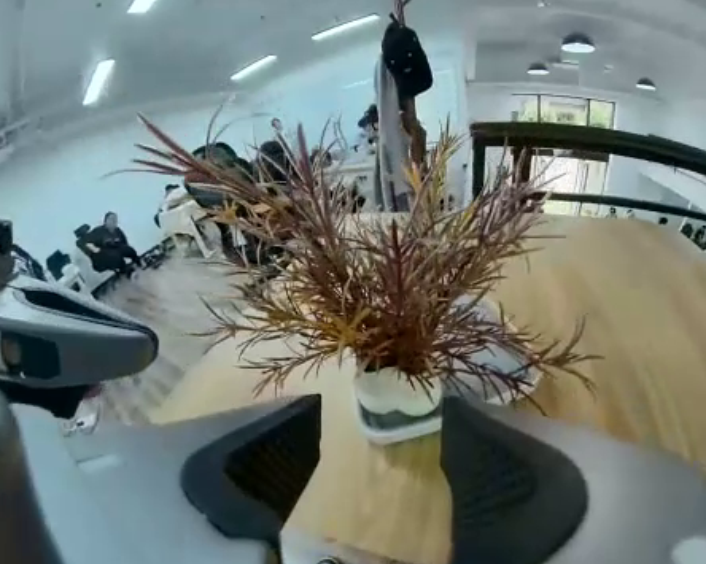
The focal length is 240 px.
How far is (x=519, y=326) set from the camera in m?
0.303

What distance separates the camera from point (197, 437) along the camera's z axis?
47mm

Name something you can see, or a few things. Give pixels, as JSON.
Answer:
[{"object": "grey band", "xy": [388, 420]}]

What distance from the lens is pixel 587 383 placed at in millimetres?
199

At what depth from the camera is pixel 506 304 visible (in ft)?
1.131

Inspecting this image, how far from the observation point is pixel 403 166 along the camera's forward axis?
3.262 feet

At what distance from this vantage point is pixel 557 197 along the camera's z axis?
701 millimetres

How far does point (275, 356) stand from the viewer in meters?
0.383
